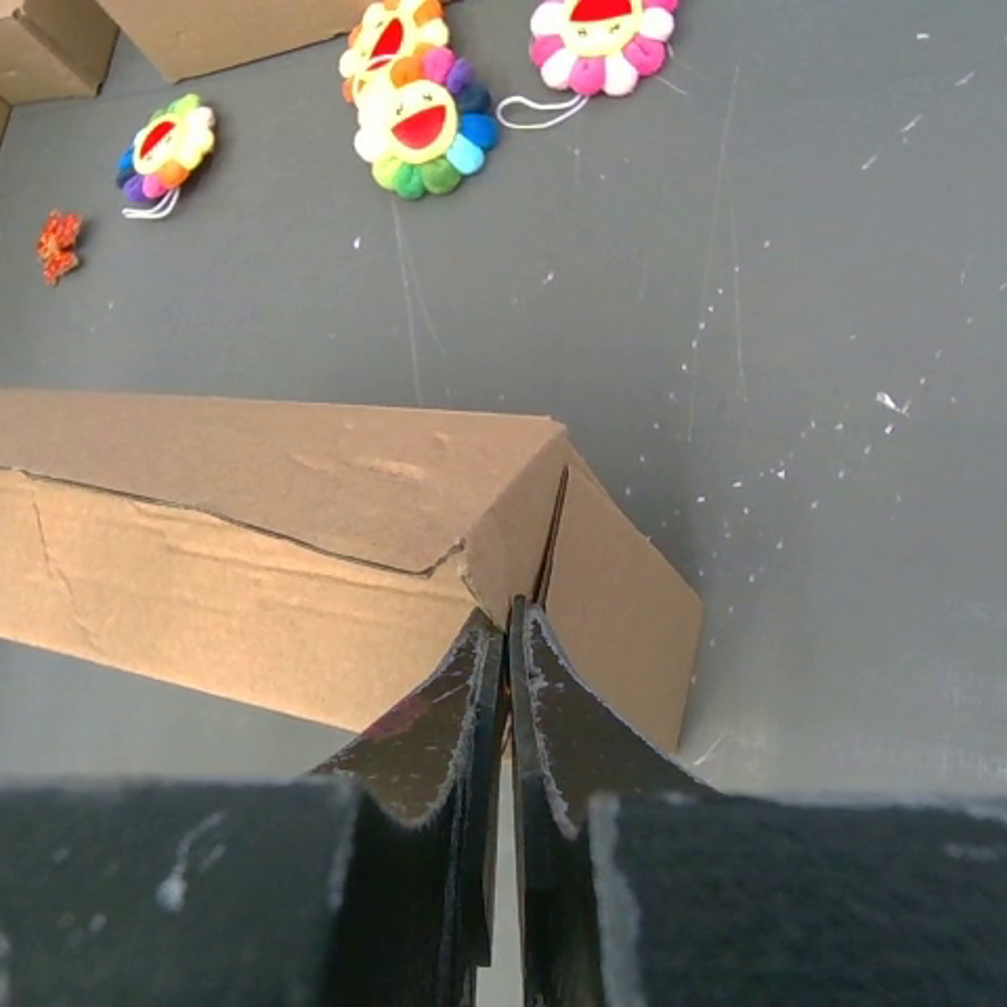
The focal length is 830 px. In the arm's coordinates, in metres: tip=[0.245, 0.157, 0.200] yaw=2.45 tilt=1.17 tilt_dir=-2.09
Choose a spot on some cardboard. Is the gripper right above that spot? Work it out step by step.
Cardboard: at (481, 512)
Going straight down, the gripper lands at: (631, 662)
Error right in the picture ≈ 0.000 m
Error up in the picture ≈ 0.018 m
Picture right, in the arm's axes = (cos(yaw), sin(yaw)) = (cos(2.45), sin(2.45)) = (-0.770, 0.638)
Picture up, in the arm's axes = (-sin(yaw), cos(yaw)) = (-0.638, -0.770)
Move = error right · picture right + error up · picture up = 0.000 · (-0.770, 0.638) + 0.018 · (-0.638, -0.770) = (-0.011, -0.014) m
Target = tip + move = (0.245, 0.157) + (-0.011, -0.014) = (0.234, 0.143) m
Length of the move = √((-0.011)² + (-0.014)²) = 0.018 m
Lined up (within 0.02 m)? 0.018 < 0.02, so yes
